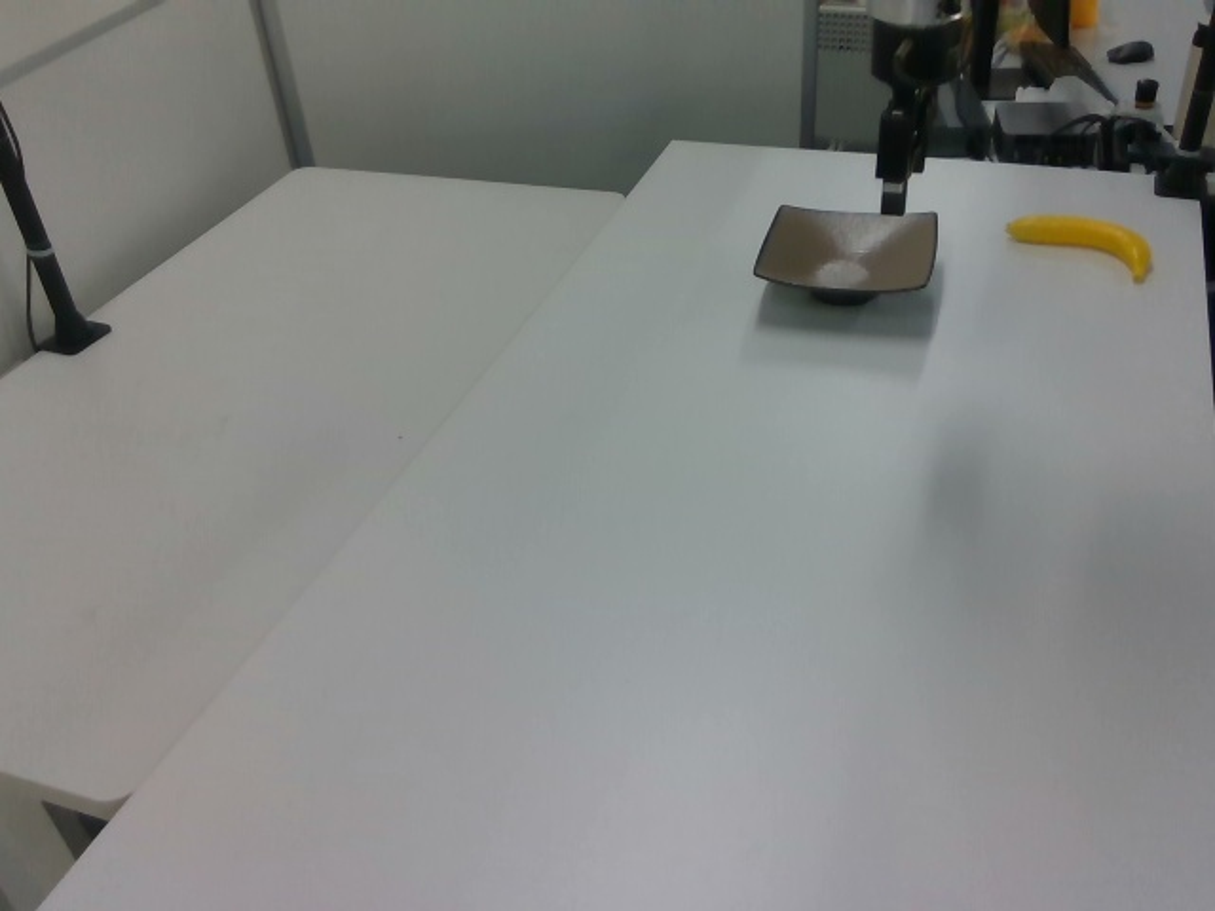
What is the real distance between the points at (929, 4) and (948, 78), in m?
0.076
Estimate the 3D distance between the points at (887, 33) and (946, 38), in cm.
4.9
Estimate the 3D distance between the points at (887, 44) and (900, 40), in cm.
1.3
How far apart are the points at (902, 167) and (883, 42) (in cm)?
10.7
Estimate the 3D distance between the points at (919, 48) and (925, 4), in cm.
3.9
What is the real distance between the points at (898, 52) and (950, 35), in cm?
4.3
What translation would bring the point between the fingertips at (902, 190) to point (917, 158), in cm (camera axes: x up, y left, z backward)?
3.6, -2.0, -2.0
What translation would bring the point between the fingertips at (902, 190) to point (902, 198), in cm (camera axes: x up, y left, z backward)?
-1.8, 1.2, 4.9
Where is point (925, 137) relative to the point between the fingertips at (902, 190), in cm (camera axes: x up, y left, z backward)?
5.2, -2.3, -0.5
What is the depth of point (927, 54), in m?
0.982
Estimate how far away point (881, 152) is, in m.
1.010
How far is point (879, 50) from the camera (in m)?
1.002
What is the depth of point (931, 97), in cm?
104.5
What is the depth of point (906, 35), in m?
0.992
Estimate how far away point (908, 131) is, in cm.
99.2
